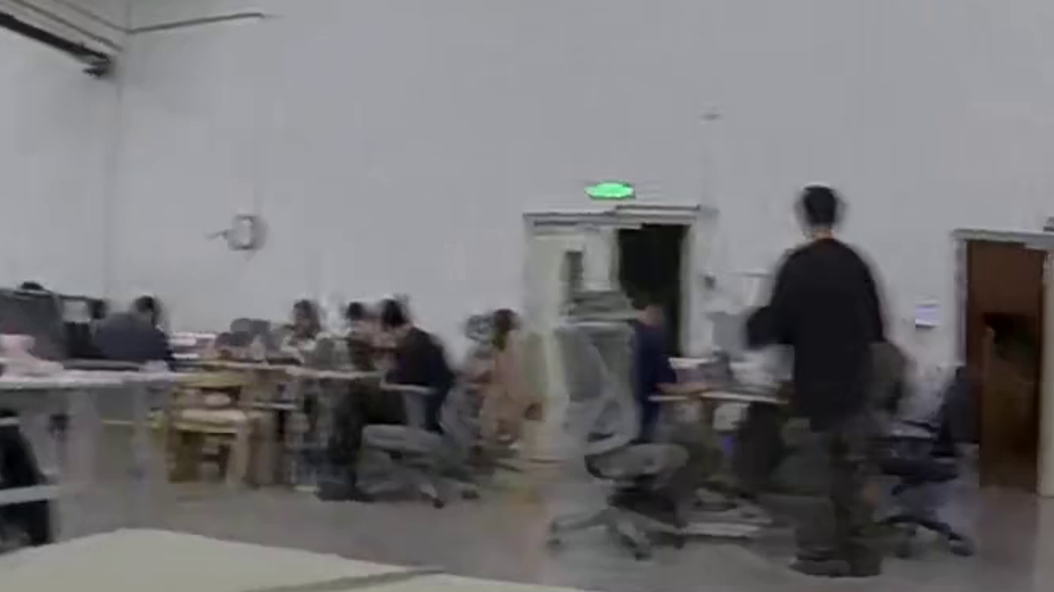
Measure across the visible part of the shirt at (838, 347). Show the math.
Physical span ≈ 68.2 cm
Endpoints: (783, 260), (870, 397)
Span in the image = sqrt((870 - 783)^2 + (397 - 260)^2) = 162 px
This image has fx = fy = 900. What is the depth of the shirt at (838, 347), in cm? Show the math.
Distance = focal length * physical span / span in the image = 900 * 68.2 / 162 = 378.9 cm
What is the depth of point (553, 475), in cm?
599.3
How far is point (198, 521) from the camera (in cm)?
428.6
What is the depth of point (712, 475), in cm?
454.4
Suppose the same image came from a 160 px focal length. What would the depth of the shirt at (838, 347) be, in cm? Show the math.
Distance = focal length * physical span / span in the image = 160 * 68.2 / 162 = 67.4 cm
